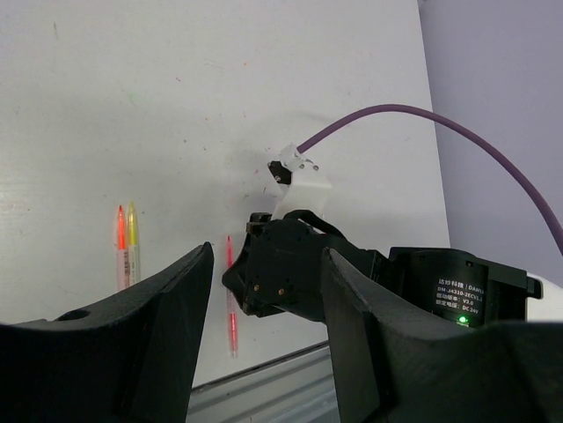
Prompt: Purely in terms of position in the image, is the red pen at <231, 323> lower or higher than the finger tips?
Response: Lower.

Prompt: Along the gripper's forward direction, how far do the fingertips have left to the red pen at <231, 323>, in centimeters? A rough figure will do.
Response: 8 cm.

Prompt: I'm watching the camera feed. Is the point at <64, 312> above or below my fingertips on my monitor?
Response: Below.

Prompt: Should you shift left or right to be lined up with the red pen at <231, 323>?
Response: Left.

